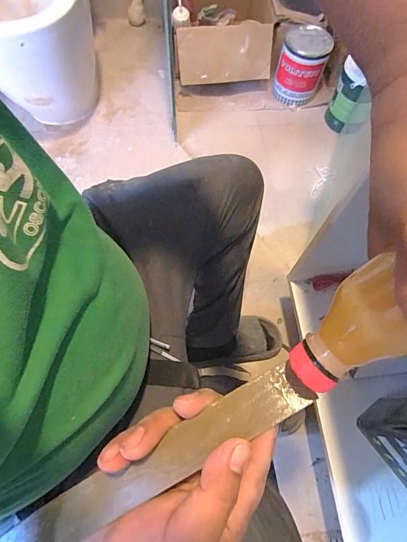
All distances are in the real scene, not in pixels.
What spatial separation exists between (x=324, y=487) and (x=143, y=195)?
79.1cm

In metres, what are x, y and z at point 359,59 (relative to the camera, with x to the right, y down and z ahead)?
(0.071, -0.097, 0.155)

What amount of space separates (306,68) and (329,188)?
44.0cm

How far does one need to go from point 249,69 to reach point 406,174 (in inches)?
51.98

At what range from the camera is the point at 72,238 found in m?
0.306

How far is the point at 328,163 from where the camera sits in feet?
3.969

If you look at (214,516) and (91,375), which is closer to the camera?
(214,516)

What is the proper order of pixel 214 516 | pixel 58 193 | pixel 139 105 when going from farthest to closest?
pixel 139 105, pixel 58 193, pixel 214 516

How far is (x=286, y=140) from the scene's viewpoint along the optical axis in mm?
1287

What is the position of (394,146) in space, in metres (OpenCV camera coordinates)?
(0.080, -0.052, 0.143)

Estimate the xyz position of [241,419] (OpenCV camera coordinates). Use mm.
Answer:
(24, 91, 215)

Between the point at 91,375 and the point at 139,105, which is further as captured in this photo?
the point at 139,105

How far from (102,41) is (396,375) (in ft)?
5.111

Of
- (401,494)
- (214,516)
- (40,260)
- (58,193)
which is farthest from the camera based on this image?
(401,494)

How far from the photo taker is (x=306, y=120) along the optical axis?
4.341 ft

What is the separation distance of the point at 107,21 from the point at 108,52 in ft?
0.691

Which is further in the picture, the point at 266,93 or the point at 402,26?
the point at 266,93

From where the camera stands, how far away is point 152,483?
21.3cm

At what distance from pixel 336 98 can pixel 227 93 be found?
0.399 m

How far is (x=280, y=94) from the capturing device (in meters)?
1.323

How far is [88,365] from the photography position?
301mm

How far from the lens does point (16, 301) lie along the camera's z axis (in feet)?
0.760

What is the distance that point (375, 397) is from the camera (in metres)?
0.758
